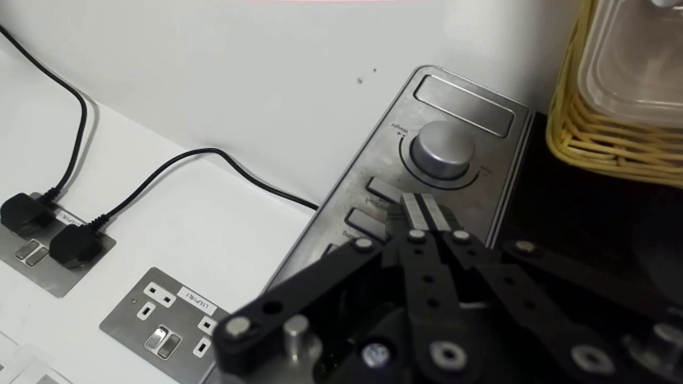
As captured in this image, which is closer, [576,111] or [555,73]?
[576,111]

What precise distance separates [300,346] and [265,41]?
0.979 ft

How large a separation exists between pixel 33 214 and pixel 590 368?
58.0cm

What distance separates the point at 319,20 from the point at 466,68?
117 millimetres

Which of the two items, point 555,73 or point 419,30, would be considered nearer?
point 555,73

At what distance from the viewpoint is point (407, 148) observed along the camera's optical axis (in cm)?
20.0

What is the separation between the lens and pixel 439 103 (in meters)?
0.224

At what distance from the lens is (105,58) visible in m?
0.487

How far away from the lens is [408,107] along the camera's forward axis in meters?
0.219

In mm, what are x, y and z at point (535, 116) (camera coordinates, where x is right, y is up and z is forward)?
(130, 49, 237)

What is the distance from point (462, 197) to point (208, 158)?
0.431 m

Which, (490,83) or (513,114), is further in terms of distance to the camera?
(490,83)

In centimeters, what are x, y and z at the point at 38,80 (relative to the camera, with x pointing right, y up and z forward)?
(-49.0, 18.3, 60.1)

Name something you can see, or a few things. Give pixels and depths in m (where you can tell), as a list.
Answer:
- round knob [444, 149]: 0.189 m
- rectangular button [383, 189]: 0.181 m
- black power cord [213, 150]

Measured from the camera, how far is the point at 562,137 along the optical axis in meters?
0.190

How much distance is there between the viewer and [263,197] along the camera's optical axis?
51.6 cm

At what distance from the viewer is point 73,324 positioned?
420mm

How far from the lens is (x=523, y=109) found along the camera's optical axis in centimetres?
23.0
